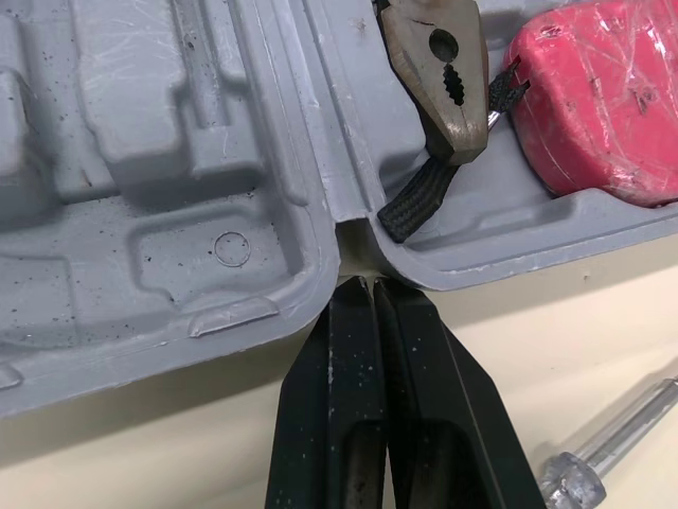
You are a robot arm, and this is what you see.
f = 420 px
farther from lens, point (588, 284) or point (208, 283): point (588, 284)
